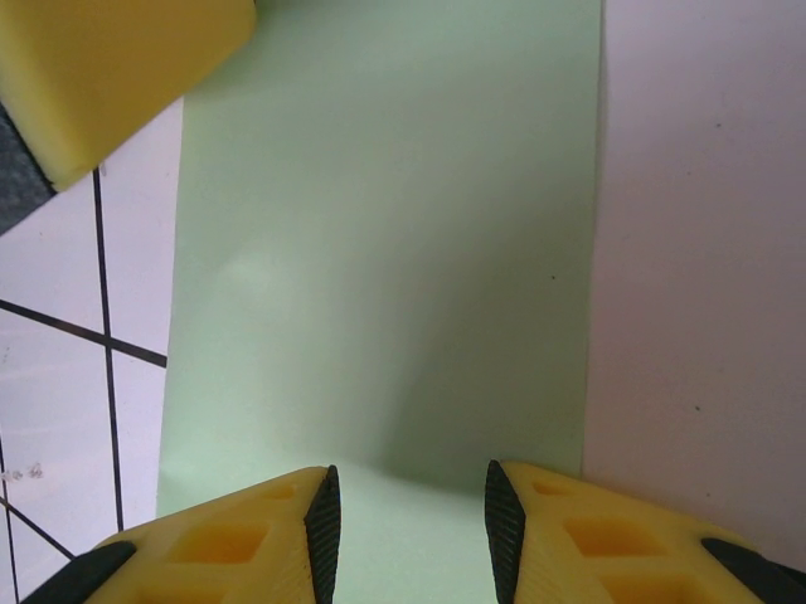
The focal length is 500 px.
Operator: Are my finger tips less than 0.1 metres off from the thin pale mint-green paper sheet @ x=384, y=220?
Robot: Yes
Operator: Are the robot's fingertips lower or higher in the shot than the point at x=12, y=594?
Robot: Higher
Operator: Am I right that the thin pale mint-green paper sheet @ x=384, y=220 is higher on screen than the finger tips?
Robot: Yes
